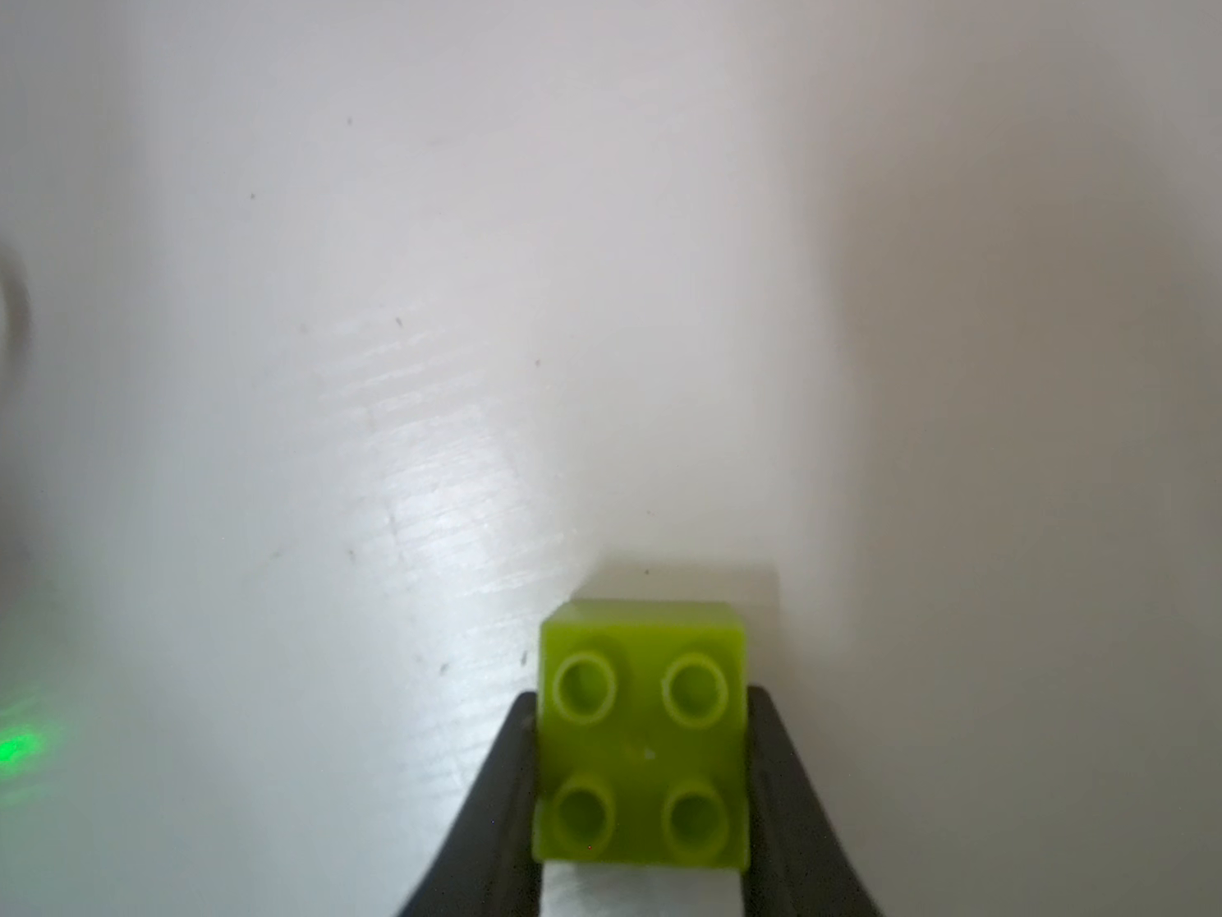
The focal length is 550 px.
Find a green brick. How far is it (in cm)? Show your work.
Pixel: (644, 665)
Opposite edges: (538, 729), (744, 737)
Size in the image = √((744 - 538)² + (737 - 729)²) = 206 px
True size ≈ 3.1 cm
Distance from the camera = focal length × true size / size in the image = 550 × 3.1 / 206 = 8.3 cm
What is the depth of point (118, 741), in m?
0.105
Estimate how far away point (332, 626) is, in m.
0.105
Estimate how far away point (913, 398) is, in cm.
10.2
